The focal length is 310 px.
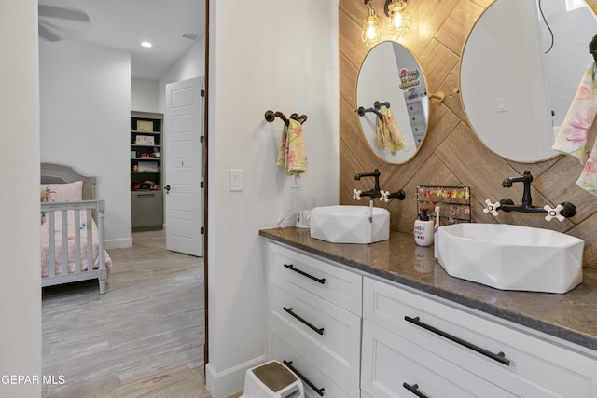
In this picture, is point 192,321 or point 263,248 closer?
point 263,248

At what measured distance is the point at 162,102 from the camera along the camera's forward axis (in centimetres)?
640

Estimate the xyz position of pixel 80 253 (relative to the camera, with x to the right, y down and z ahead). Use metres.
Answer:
(-2.14, 0.54, 3.06)

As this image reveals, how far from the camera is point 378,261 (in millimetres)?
1168

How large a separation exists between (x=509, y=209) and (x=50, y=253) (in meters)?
3.56

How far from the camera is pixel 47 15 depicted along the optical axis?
382 centimetres

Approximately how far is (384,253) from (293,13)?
4.98 feet

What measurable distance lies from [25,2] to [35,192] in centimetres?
45

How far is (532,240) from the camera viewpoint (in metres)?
1.14

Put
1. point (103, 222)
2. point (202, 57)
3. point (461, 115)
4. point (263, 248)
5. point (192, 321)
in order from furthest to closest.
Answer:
point (202, 57), point (103, 222), point (192, 321), point (263, 248), point (461, 115)

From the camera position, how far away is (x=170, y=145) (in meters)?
4.79

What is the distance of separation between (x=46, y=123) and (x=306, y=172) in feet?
14.5

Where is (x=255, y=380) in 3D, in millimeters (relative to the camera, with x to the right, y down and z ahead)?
(-195, 820, 1406)

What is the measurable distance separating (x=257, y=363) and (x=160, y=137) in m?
5.82

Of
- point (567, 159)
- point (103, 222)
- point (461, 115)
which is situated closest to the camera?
point (567, 159)

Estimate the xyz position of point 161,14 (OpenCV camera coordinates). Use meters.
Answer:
(-1.70, -2.30, 3.88)

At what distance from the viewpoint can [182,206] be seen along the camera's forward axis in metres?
4.62

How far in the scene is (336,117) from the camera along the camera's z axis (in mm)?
2125

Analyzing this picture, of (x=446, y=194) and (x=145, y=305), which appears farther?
(x=145, y=305)

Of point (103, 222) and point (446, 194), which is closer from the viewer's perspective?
point (446, 194)

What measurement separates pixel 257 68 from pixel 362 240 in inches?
43.2

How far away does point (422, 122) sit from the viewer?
63.2 inches

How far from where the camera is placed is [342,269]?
1252 mm
